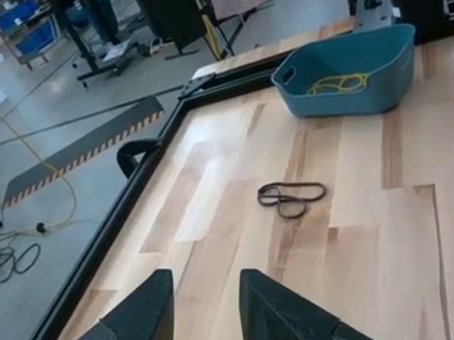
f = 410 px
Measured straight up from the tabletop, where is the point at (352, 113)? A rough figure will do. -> 0 millimeters
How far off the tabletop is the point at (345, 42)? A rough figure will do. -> 44 millimeters
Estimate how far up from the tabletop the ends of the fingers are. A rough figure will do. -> 211 millimeters
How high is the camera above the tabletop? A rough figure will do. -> 290 millimeters
